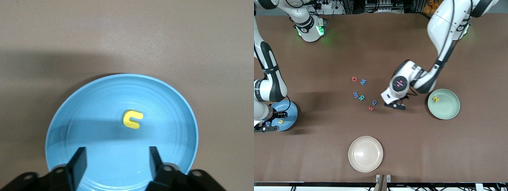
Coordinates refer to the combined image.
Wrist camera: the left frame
Report the depth value at the plate seen at [79, 119]. (in inches)
8 inches

What depth would a depth sensor at the camera report for the surface at [26, 162]? (in inches)
8 inches

Determine whether the surface at [171, 77] or the surface at [155, 148] is closer to the camera.
The surface at [155, 148]

So how far away from us is the letter seen at [127, 118] in this picture? (in inches)
8 inches

Identify whichever of the surface at [139, 156] and the surface at [85, 64] lies farther from the camera.
The surface at [139, 156]

